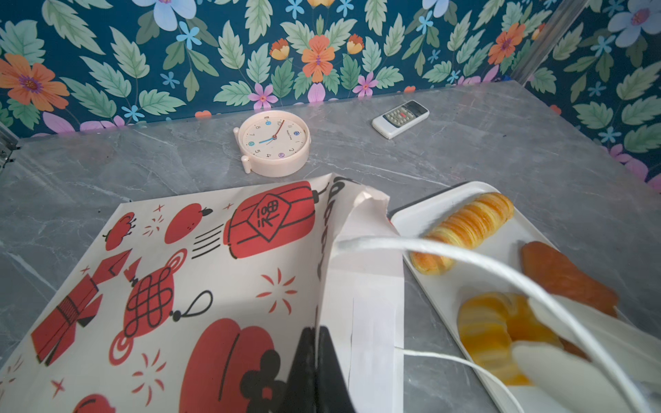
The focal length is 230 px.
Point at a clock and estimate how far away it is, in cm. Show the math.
Location: (272, 135)
Edges: (241, 152), (309, 134)
Apparent size = sqrt((309 - 241)**2 + (152 - 134)**2) = 70 px
Physical size ~ 12.2 cm
Depth = focal length * physical size / apparent size = 230 * 12.2 / 70 = 40.1 cm
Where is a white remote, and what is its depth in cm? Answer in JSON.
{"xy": [398, 119], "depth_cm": 47.7}
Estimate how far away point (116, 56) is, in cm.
38.3
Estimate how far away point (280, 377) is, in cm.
11.0
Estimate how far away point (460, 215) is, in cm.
33.9
